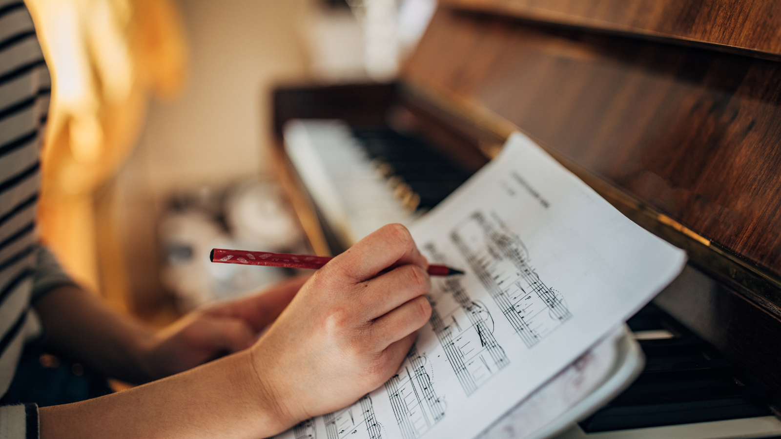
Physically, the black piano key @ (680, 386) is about 90mm in length.
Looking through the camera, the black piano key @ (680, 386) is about 253mm away.
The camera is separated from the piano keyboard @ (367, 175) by 522mm.
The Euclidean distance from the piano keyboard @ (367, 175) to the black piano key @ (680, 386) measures 339mm.
